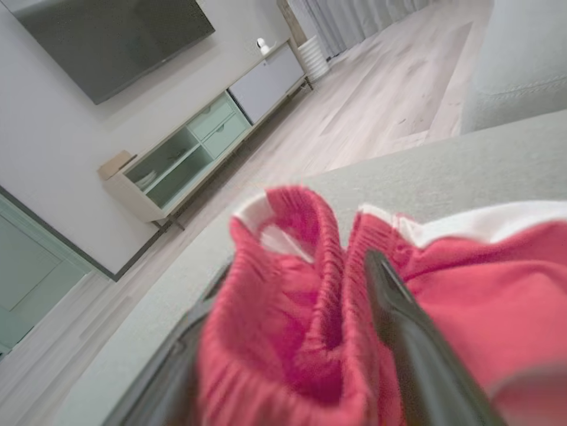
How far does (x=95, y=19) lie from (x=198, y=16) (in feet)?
2.534

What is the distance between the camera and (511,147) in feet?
0.702

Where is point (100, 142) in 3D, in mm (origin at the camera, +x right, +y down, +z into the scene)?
(-1167, -447, 1952)

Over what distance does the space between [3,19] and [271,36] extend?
6.767 ft

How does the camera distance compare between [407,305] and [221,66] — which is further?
[221,66]

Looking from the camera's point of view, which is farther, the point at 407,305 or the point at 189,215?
the point at 189,215

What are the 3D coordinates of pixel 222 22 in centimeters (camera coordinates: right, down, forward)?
(-52.1, -162.9, 264.4)

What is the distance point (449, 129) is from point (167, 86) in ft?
6.662

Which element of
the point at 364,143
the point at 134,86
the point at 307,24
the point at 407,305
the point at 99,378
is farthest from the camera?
the point at 307,24

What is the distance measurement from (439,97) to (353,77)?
50.26 inches

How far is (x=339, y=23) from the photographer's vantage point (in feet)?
11.200

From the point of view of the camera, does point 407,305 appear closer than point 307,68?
Yes

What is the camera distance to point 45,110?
5.878ft

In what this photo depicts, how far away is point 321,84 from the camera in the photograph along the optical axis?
2.854 metres

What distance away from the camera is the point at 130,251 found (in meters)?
1.996

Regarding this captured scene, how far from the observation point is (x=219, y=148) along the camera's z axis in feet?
7.064

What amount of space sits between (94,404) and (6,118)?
202.6cm

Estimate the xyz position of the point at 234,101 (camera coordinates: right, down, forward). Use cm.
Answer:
(-35.9, -82.7, 226.8)

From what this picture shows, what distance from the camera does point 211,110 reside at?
2.137 m

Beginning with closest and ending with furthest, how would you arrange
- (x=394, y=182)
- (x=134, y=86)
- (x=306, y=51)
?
(x=394, y=182), (x=134, y=86), (x=306, y=51)

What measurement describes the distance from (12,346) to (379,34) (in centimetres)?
423.3

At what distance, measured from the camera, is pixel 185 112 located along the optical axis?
7.664 ft

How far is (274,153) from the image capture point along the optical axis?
203.2 cm
